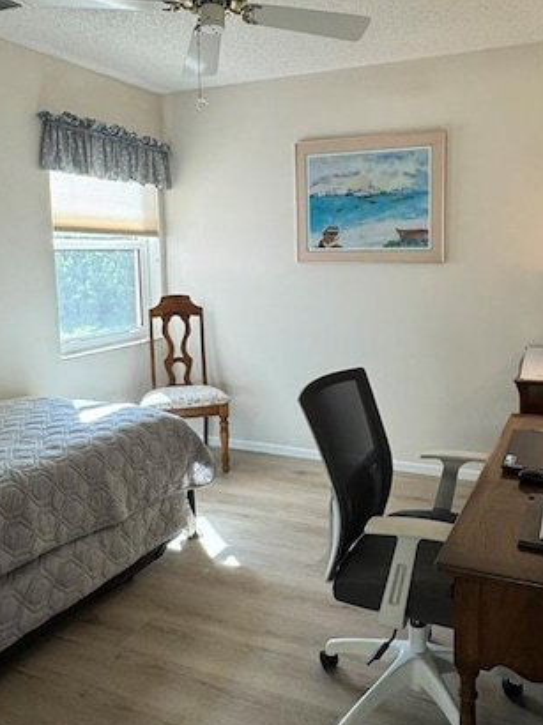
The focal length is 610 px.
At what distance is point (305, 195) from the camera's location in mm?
3892

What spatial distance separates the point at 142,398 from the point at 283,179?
177 centimetres

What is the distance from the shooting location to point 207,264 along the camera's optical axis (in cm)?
438

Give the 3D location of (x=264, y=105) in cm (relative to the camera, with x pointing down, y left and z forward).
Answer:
(-173, 3, 393)

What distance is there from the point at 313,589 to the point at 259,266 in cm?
226

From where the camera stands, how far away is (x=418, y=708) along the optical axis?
6.48 ft

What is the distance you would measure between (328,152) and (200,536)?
7.80 ft

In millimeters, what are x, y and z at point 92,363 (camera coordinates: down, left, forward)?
(-23, 1121, 4047)

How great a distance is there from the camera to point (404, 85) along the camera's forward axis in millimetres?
3498

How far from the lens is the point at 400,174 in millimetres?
3591

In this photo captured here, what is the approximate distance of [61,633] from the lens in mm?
2444

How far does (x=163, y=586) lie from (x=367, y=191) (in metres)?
2.48

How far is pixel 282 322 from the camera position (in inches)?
165

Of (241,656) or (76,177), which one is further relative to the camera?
(76,177)

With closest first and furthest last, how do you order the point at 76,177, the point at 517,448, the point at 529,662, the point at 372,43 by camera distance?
the point at 529,662
the point at 517,448
the point at 372,43
the point at 76,177

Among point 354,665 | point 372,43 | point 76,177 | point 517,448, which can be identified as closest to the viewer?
point 517,448

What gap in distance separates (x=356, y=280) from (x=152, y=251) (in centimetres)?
156

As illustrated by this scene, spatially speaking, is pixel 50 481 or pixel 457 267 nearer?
pixel 50 481

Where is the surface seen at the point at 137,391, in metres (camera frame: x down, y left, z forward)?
(0.18, 0.92, 4.46)

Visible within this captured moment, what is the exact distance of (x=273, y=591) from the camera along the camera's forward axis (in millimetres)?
2630

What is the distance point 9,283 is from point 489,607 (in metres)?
3.02

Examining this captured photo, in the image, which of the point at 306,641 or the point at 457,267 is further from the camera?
the point at 457,267

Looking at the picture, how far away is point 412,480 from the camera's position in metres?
3.72
